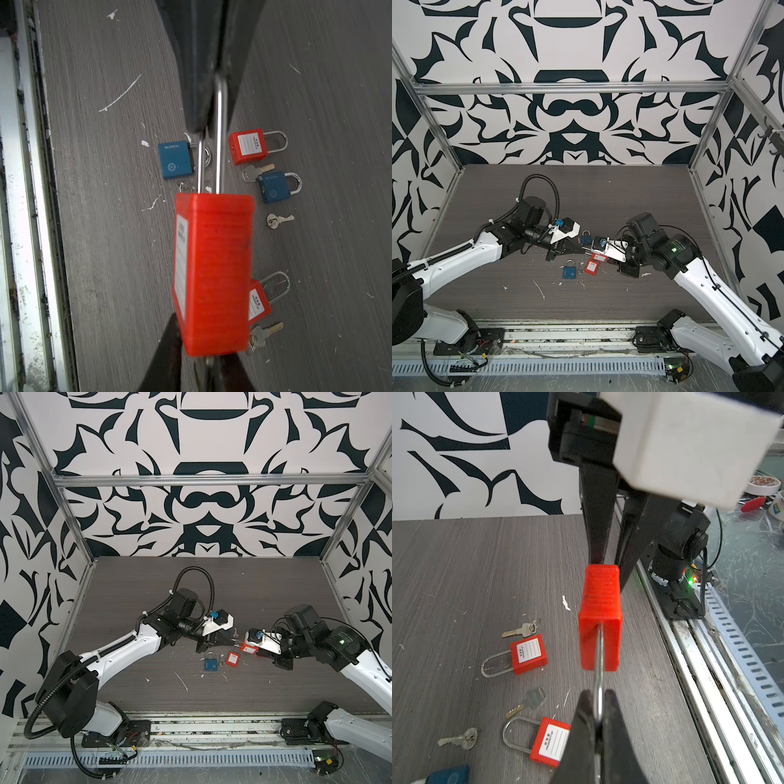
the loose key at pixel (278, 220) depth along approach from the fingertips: 20.3 centimeters.
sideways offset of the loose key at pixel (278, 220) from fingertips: Right 12.0 centimeters.
